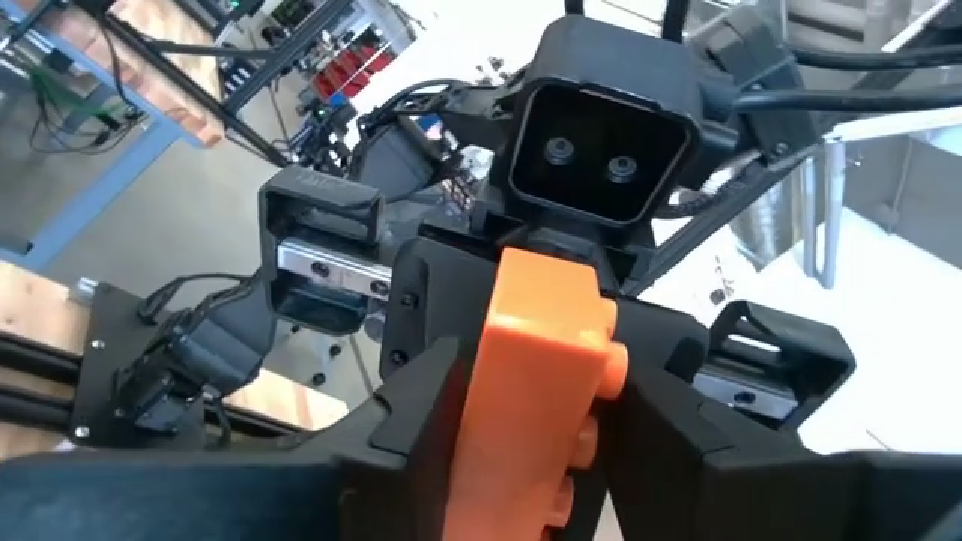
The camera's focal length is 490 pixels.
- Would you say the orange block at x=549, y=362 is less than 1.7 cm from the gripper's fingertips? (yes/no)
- No
